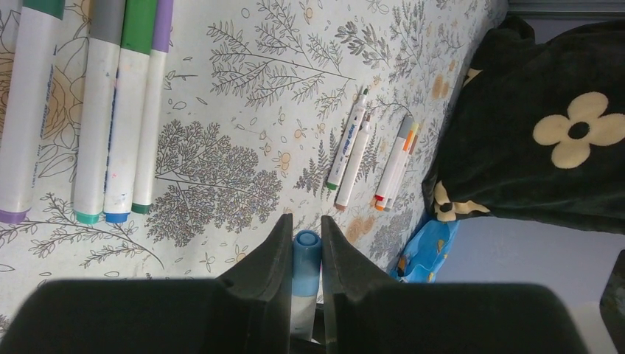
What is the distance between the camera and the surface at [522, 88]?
0.500 metres

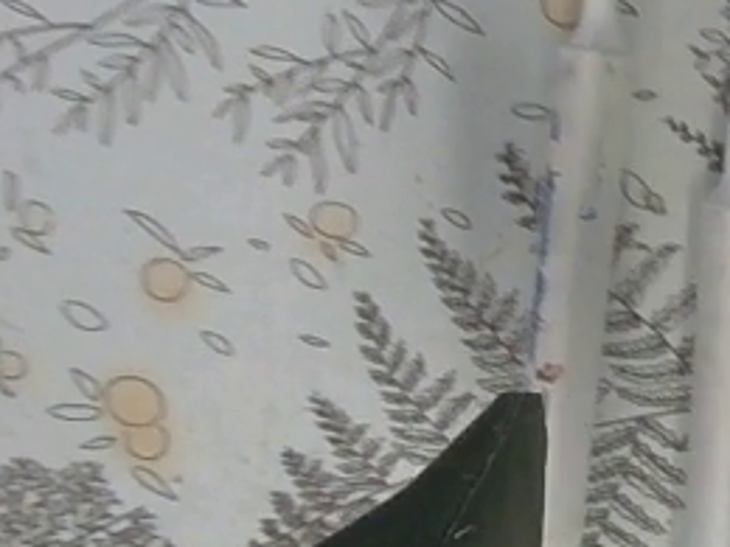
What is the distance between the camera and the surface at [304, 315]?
0.226 metres

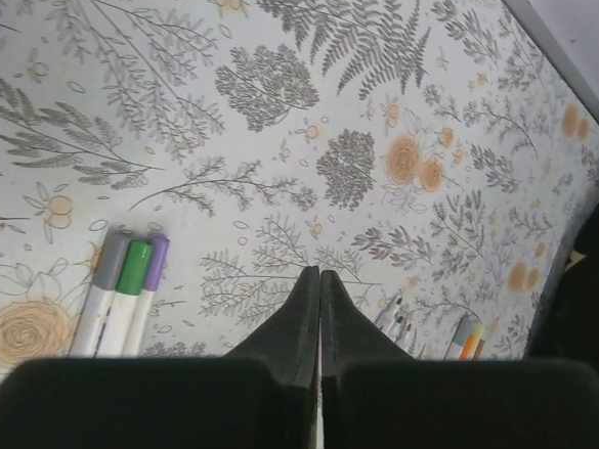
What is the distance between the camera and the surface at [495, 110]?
0.427 metres

